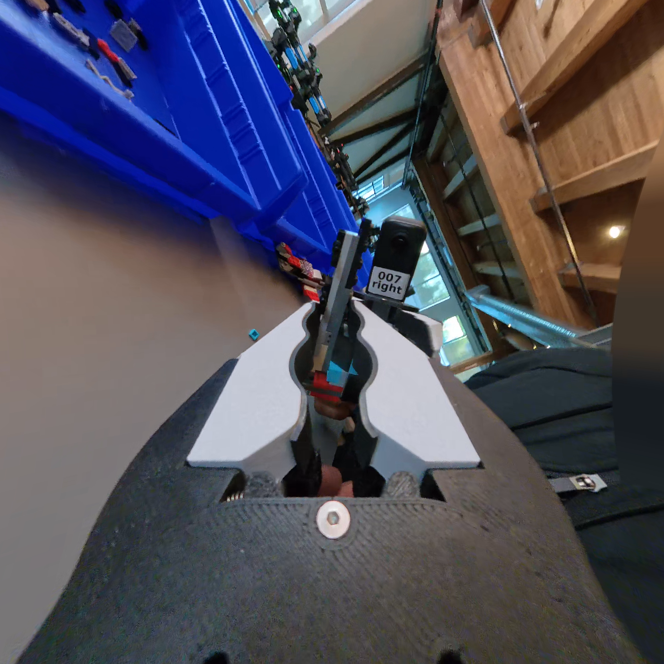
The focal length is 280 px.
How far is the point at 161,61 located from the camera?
298mm

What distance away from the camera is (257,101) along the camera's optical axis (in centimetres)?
27.1

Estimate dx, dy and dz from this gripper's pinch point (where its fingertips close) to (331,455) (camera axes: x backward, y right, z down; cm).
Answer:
(-15.5, -0.1, 15.2)

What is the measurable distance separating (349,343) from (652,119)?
4084 mm

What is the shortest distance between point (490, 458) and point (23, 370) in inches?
6.51

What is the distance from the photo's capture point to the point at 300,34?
325.3 centimetres

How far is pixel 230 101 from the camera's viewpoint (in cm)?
27.5

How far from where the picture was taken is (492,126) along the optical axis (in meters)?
4.072

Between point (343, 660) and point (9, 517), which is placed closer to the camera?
point (343, 660)

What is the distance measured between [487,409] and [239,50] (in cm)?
38.4

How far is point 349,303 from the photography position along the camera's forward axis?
0.136 metres

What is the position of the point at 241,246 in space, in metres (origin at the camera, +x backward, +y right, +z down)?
(-0.322, -0.104, -0.099)

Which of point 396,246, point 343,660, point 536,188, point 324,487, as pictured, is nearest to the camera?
point 343,660

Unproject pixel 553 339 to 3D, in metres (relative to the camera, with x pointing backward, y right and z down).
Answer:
(-3.759, 2.984, 0.105)

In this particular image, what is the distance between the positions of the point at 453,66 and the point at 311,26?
85.46 inches

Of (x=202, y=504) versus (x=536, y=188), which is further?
(x=536, y=188)

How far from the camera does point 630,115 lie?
102.53 inches

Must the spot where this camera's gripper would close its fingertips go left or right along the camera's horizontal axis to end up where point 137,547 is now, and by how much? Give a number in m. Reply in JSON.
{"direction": "left", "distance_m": 0.035}

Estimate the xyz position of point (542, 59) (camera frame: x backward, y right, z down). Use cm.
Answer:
(-326.5, 246.6, -319.2)

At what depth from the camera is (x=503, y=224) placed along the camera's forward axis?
14.245 ft

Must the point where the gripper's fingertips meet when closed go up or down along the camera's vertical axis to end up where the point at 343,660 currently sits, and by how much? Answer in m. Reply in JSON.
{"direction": "down", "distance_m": 0.059}

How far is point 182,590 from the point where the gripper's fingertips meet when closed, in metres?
0.125

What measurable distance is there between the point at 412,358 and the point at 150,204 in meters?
0.231

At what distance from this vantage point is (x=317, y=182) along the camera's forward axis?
1.631 ft

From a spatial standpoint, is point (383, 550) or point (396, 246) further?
point (396, 246)

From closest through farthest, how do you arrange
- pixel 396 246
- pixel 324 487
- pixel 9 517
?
1. pixel 9 517
2. pixel 324 487
3. pixel 396 246

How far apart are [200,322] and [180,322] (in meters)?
0.018
